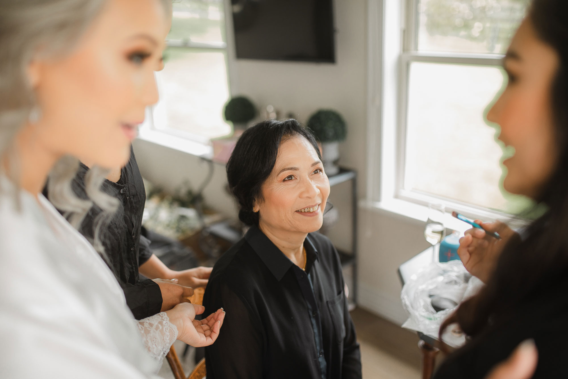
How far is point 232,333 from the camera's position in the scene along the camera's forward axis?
112cm

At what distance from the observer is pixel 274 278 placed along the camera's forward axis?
1.25 meters

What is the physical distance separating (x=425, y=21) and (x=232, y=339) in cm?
184

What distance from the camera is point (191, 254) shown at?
2.84m

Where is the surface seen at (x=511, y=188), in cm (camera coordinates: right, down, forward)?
(37, 0, 69)

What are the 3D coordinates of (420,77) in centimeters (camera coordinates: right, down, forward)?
(73, -60, 230)

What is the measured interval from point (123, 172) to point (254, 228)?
1.33 ft

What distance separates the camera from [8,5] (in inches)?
19.1

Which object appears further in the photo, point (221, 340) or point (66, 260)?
point (221, 340)

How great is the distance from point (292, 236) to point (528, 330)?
0.73 m

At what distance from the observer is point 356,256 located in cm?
278

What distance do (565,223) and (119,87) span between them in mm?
648

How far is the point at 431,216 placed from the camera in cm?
183

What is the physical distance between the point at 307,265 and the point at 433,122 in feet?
4.49

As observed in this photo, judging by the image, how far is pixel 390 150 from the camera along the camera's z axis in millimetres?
2436

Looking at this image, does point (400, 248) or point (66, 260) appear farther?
point (400, 248)

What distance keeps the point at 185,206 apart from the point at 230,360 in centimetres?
280

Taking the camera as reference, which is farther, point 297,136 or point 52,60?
point 297,136

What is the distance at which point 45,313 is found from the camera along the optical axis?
0.51 meters

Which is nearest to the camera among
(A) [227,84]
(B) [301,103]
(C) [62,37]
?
(C) [62,37]

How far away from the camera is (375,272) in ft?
8.86

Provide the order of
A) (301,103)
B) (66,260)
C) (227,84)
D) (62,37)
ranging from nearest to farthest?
(62,37), (66,260), (301,103), (227,84)

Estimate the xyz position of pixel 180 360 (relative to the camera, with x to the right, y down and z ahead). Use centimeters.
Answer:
(-56, 93, 234)
